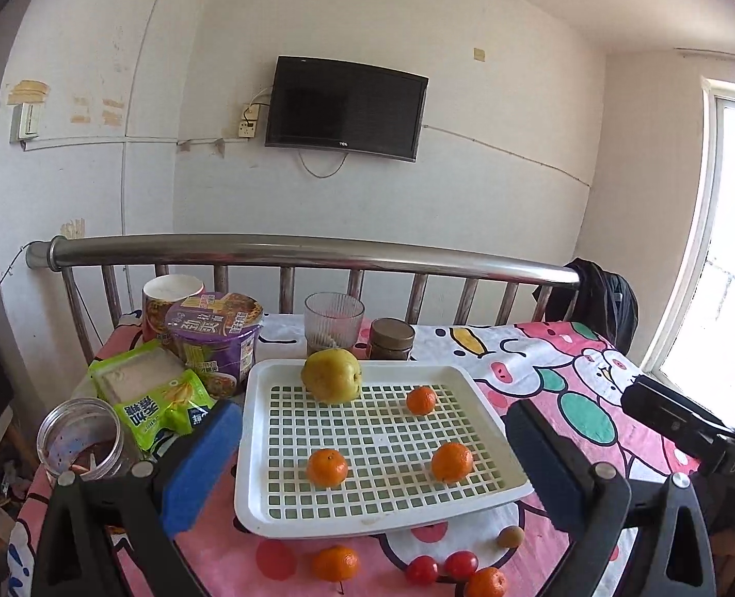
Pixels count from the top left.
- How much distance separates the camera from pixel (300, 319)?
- It's about 0.59 metres away.
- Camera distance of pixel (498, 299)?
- 2.03 metres or so.
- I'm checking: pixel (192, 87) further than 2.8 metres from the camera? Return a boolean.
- false
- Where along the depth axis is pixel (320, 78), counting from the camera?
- The depth is 1.23 metres.
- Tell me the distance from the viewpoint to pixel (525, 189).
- I'd estimate 1.74 metres.
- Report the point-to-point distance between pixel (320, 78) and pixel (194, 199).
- Close to 0.88 metres.
